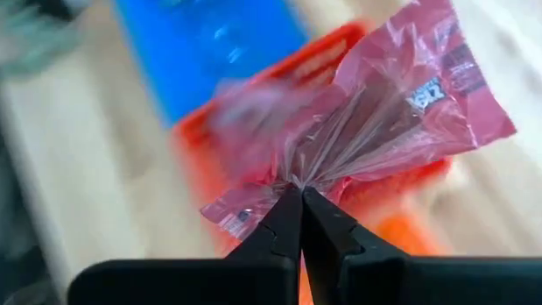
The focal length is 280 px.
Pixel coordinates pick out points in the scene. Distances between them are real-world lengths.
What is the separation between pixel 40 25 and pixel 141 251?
25.0 cm

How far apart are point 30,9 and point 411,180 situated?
1.215ft

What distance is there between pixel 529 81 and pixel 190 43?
0.936 ft

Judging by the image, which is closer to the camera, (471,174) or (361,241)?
(361,241)

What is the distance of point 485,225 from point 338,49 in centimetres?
16.6

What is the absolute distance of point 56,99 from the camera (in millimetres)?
304

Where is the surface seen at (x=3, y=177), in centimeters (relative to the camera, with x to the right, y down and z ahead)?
(-28.3, 2.6, 30.2)

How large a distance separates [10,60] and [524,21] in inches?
19.41

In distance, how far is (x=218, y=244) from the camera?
24.4 cm

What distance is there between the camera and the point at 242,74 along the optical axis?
0.847 feet

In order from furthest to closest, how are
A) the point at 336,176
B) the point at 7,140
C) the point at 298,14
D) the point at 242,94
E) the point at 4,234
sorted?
the point at 7,140
the point at 4,234
the point at 298,14
the point at 242,94
the point at 336,176

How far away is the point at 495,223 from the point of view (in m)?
0.201

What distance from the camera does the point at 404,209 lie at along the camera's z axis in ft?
0.710

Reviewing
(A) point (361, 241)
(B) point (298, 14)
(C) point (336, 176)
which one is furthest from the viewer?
(B) point (298, 14)

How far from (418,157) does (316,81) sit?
0.355 ft

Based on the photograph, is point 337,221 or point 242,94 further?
point 242,94

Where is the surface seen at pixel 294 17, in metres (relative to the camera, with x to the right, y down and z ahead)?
(0.021, -0.123, 0.256)

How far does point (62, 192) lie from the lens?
287mm

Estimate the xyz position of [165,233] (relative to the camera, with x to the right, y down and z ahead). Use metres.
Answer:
(-0.094, 0.073, 0.257)

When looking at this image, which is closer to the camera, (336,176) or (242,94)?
(336,176)

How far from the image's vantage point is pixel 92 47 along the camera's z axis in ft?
0.996

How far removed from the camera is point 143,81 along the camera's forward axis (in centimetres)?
28.4

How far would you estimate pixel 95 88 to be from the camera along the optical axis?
0.969ft
